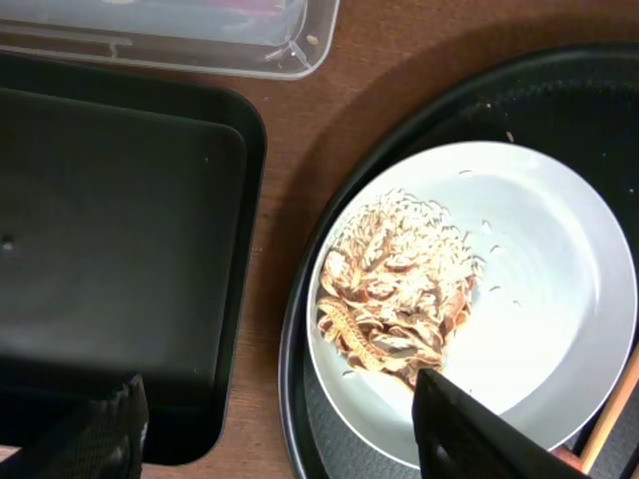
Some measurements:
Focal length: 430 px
Between the spot at pixel (8, 165) and the spot at pixel (566, 325), the one that comes first in depth is the spot at pixel (8, 165).
Between the spot at pixel (543, 145) and the shallow black tray seen at (31, 240), the one that comes first in depth is the shallow black tray seen at (31, 240).
In the real scene, the shallow black tray seen at (31, 240) and the spot at pixel (561, 246) are separated by 30.5 centimeters, point to point.
The camera is separated from the spot at pixel (418, 20) by 25.1 centimeters.
The distance between the lens and the spot at pixel (89, 257) is 23.2 centimeters.
The spot at pixel (561, 246) sits 26.6 centimeters from the camera.
The camera sees the spot at pixel (265, 427) at a depth of 25.4 centimeters.
